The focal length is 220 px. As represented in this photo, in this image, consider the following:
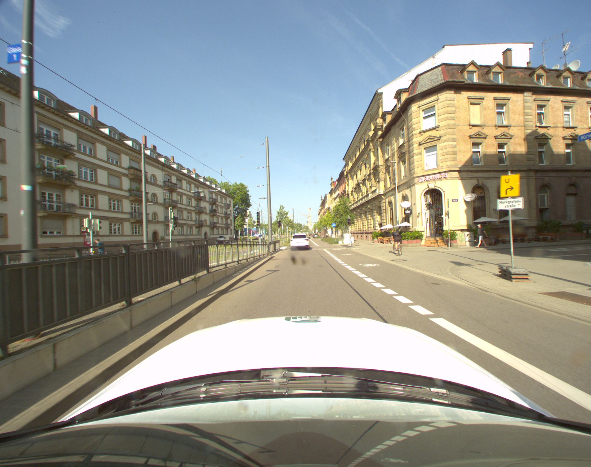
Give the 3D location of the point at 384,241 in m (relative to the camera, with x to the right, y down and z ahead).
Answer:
(9.72, 1.02, 25.16)

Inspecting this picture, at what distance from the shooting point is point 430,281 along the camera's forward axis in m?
6.69

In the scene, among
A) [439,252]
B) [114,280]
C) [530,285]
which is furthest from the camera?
[439,252]

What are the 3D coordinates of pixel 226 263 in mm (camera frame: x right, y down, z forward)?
(-2558, 1088, 7750)

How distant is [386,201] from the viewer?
2755cm

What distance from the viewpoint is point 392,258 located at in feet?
39.5

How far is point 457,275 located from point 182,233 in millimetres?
48422

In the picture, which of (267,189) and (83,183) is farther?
(83,183)

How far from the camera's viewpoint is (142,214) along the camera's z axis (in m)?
33.4

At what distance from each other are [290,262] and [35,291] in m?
9.69

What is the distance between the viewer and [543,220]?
1870cm

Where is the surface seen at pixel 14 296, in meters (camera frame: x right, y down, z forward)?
(-2.74, 0.61, 2.12)

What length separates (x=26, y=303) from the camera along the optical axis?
219cm

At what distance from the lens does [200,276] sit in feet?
18.0

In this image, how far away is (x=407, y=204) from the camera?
69.2ft

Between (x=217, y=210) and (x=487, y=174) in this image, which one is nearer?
(x=487, y=174)

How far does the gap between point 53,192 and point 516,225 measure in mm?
44047

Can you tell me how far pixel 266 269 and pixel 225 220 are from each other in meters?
64.1

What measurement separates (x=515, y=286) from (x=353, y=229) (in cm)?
4287

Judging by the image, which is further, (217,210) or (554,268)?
(217,210)

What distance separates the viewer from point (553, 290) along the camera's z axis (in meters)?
5.16

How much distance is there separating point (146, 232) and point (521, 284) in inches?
1662

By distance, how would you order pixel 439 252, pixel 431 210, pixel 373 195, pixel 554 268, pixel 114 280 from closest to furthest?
pixel 114 280 → pixel 554 268 → pixel 439 252 → pixel 431 210 → pixel 373 195
